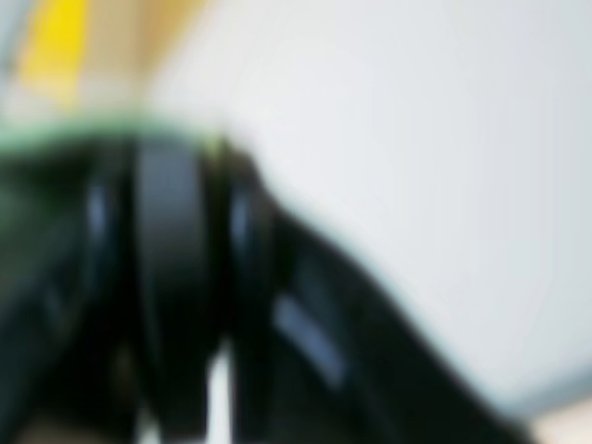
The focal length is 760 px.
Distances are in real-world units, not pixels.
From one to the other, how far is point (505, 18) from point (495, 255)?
11.5cm

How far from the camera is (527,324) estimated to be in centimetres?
29.2

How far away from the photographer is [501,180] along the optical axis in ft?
1.076

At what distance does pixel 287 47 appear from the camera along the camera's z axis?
1.668 feet

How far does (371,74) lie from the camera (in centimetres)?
42.4

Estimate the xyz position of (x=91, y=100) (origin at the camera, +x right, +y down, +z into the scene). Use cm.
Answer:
(-18.6, -11.0, 67.3)

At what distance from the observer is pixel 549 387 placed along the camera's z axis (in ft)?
0.905

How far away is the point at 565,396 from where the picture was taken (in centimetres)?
27.0

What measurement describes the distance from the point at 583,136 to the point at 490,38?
0.081 metres

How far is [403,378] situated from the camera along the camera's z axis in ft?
0.243

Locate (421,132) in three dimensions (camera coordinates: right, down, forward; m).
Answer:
(0.059, -0.043, 0.378)

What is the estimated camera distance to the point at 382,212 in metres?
0.379

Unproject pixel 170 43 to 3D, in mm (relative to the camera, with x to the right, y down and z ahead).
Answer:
(-114, -160, 677)

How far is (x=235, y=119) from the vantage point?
0.528 m
